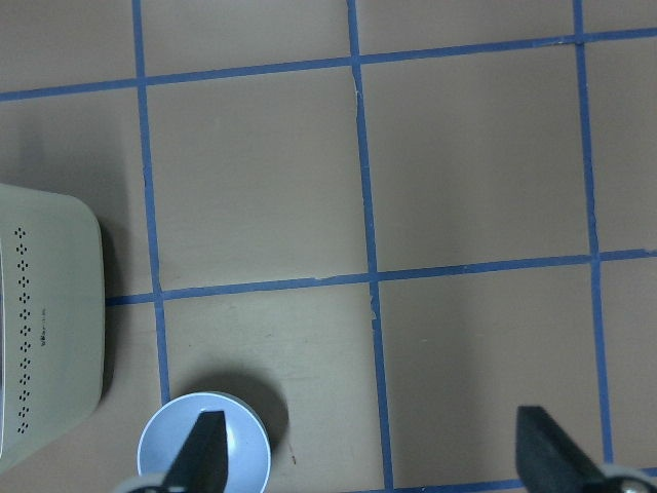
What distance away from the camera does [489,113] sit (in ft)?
1.679

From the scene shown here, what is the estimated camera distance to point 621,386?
1.715 ft

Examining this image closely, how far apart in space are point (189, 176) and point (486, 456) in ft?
1.483

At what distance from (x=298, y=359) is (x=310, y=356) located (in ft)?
0.047

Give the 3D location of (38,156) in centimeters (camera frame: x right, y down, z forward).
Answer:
(-33.1, -9.8, 53.1)

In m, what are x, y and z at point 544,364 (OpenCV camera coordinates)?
(0.227, 0.130, 0.525)

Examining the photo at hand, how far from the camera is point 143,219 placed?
53.2 centimetres

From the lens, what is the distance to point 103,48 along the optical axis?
52.1cm

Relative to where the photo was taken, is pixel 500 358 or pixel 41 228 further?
pixel 500 358

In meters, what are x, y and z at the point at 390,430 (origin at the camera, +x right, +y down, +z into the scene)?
(0.060, 0.208, 0.537)

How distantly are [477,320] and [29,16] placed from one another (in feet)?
1.942

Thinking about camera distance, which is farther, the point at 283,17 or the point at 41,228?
the point at 283,17

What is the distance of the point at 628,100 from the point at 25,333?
0.622 m

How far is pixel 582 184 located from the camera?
1.681 ft

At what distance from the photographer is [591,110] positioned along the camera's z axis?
508 mm

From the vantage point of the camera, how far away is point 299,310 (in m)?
0.533

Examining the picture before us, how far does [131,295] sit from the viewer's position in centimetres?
53.8

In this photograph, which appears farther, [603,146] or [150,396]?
[150,396]

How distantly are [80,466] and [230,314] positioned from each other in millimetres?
254

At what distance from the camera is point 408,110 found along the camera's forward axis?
515 millimetres

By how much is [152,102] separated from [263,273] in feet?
0.731
